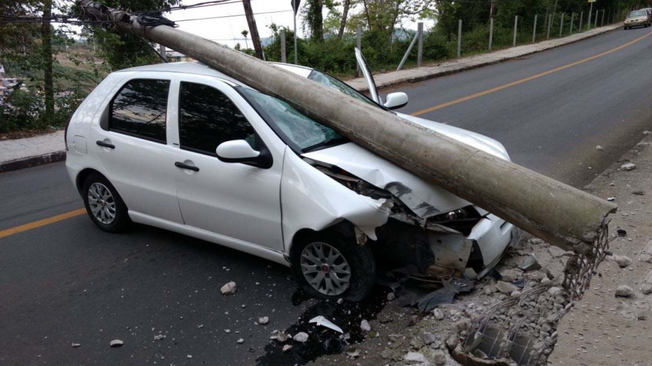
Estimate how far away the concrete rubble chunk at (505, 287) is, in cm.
392.4
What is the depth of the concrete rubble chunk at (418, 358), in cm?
332.0
